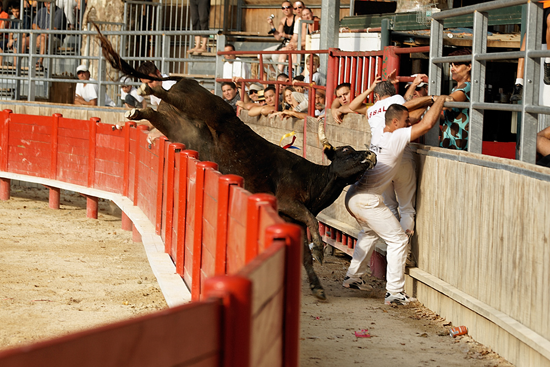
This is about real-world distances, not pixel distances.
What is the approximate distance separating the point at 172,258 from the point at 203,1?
21.1 m

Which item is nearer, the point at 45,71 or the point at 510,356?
the point at 510,356

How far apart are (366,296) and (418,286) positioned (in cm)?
63

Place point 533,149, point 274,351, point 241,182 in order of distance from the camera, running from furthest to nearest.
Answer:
point 533,149 → point 241,182 → point 274,351

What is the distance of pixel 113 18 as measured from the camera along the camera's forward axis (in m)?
36.7

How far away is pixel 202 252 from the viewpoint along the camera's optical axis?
376 inches

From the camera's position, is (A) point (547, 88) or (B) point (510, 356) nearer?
(B) point (510, 356)

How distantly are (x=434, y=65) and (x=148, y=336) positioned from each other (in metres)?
9.26

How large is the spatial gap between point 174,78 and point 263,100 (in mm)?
9253

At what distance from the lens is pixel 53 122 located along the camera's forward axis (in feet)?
75.6

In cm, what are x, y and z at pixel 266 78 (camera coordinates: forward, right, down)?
(2728, -17, -203)

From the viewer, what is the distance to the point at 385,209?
12.5 meters

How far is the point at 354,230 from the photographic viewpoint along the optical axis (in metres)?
14.9

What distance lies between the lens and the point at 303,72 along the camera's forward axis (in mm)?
23156

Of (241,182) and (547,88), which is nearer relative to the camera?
(241,182)

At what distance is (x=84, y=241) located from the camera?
1744 cm

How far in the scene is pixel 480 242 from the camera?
1004 cm

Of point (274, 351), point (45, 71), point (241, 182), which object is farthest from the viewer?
point (45, 71)

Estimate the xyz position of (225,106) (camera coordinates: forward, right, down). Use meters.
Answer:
(13.76, -0.48, -0.76)

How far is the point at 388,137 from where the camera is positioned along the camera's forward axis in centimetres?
1214

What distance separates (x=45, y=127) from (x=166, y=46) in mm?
4475

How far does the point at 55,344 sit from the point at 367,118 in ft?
37.4

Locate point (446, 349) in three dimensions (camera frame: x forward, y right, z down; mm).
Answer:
(9703, 1189, 1145)
